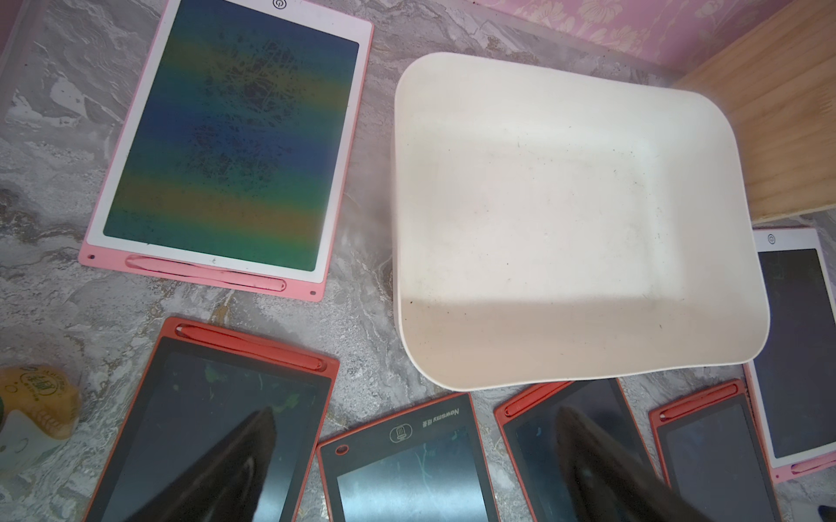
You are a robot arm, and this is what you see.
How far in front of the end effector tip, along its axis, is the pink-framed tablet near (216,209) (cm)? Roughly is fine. Approximately 19 centimetres
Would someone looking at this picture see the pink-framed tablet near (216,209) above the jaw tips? Yes
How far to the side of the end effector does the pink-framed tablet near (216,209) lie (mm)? Left by 174 millimetres
